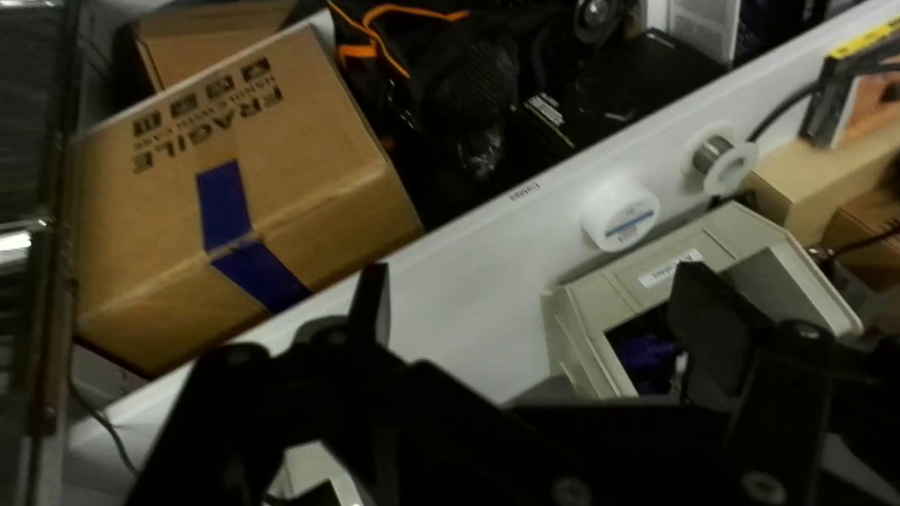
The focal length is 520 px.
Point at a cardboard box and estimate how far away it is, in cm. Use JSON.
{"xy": [168, 218], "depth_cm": 50.6}
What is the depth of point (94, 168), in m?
0.57
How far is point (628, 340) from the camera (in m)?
0.50
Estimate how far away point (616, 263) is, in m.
0.49
